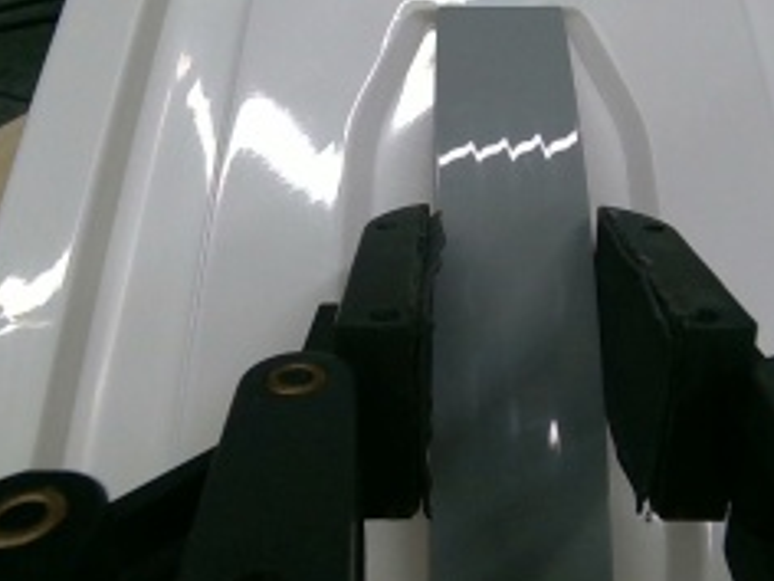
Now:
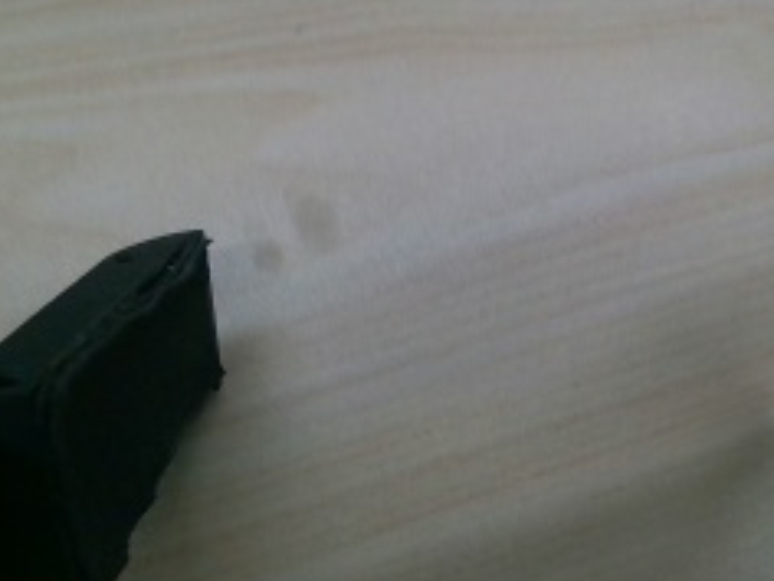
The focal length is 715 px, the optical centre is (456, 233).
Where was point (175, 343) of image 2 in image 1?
on the gripper
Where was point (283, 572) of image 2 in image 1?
out of view
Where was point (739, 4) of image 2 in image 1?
out of view
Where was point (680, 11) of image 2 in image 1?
out of view
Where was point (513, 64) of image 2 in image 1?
out of view
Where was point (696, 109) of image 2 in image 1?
out of view
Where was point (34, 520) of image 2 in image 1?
on the gripper
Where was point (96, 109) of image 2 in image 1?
out of view
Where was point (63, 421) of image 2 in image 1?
on the gripper
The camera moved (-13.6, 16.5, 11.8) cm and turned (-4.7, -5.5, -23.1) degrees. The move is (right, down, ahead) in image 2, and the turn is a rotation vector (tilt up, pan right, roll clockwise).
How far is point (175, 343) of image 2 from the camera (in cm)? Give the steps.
Match in image 1: it moves with the camera, so can't triangulate
Estimated depth ≈ 7.8 cm
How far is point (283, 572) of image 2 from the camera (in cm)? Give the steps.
Match in image 1: out of view, so can't triangulate
Estimated depth ≈ 9.2 cm
